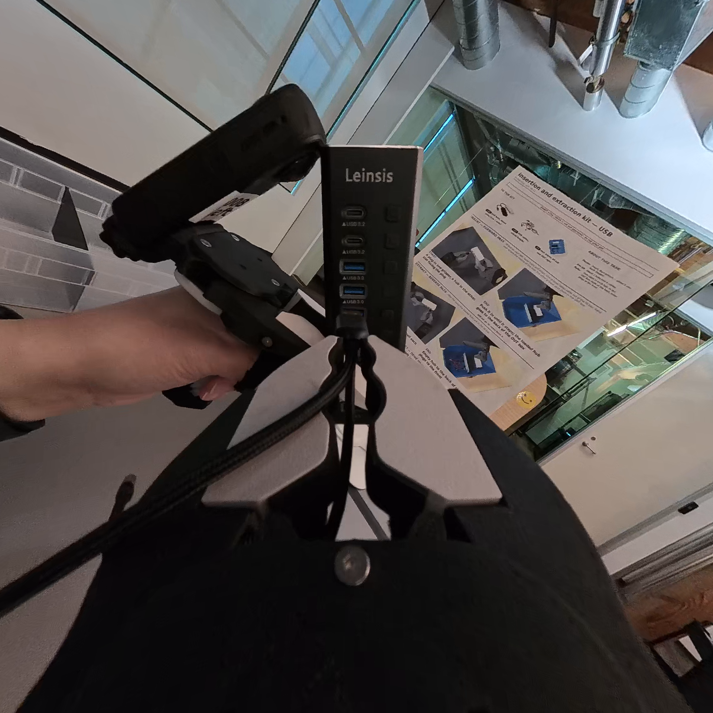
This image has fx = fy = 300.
Q1. Please tell me whether the hub at (x=370, y=239) or the instruction sheet at (x=532, y=278) is farther from the camera. Format: JSON
A1. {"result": "instruction sheet"}

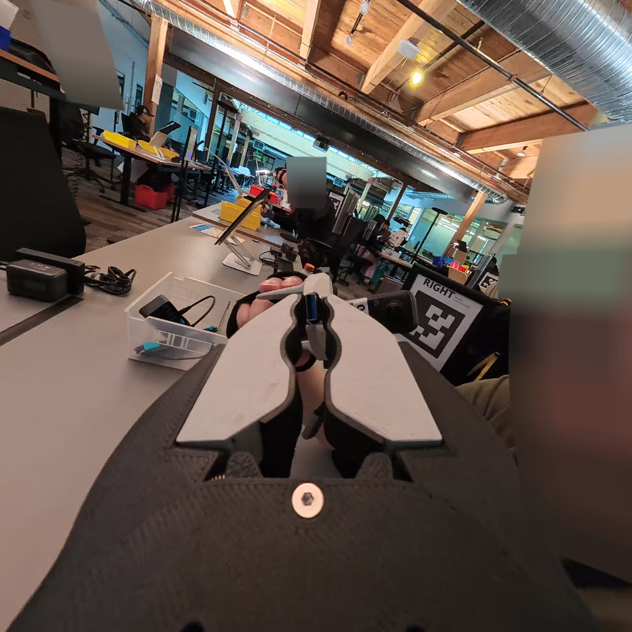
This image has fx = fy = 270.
Q2. Please tell me whether the black power brick at (x=37, y=278) or the spot at (x=631, y=48) is farther from the camera. Format: JSON
A2. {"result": "spot at (x=631, y=48)"}

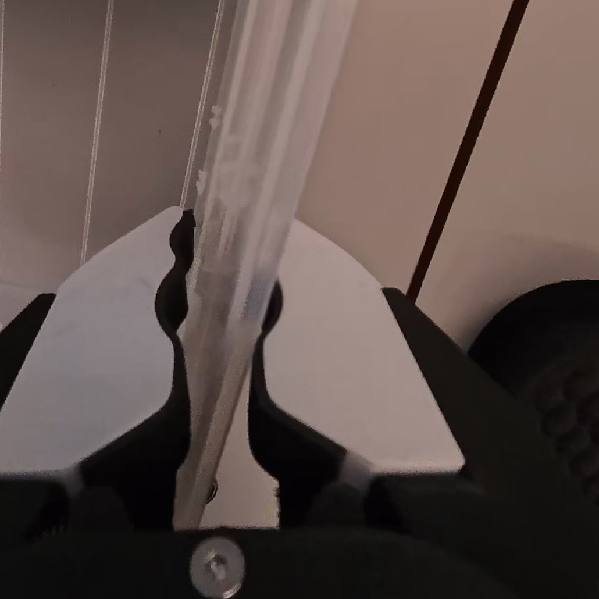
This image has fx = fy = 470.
Q3. Please tell me whether the spot at (x=248, y=485) or the spot at (x=594, y=211) is farther from the camera. Format: JSON
A3. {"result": "spot at (x=248, y=485)"}

